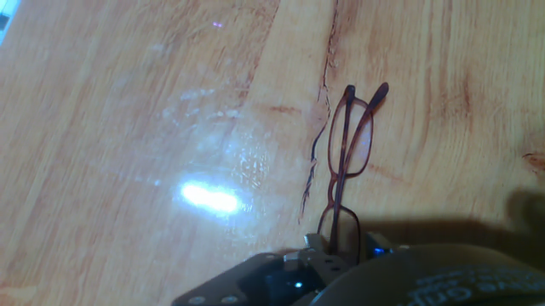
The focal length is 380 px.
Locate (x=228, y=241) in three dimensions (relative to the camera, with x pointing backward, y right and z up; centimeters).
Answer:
(-23.9, -3.1, -5.4)

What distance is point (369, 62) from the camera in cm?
25.6

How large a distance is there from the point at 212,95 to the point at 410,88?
0.130m

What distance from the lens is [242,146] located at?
24.7cm

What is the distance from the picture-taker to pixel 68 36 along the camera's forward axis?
0.842 feet

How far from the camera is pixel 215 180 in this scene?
0.244 metres

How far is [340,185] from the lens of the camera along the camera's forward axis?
245 millimetres

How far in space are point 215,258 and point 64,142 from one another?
122 millimetres

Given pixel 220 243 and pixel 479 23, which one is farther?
pixel 479 23

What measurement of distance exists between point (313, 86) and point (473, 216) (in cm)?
13.0

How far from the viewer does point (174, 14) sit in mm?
259

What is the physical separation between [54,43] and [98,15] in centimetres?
3.4

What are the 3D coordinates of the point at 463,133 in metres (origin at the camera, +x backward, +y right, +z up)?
(-0.250, 0.120, 0.013)

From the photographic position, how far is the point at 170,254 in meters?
0.238

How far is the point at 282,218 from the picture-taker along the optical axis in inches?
9.50

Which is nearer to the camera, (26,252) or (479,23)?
(26,252)

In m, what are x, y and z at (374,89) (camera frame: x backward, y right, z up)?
(-0.253, 0.063, 0.043)

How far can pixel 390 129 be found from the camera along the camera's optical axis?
0.820 feet

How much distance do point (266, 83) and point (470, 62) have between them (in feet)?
0.446

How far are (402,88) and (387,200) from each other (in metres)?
0.074

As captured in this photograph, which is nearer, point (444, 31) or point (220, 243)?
point (220, 243)
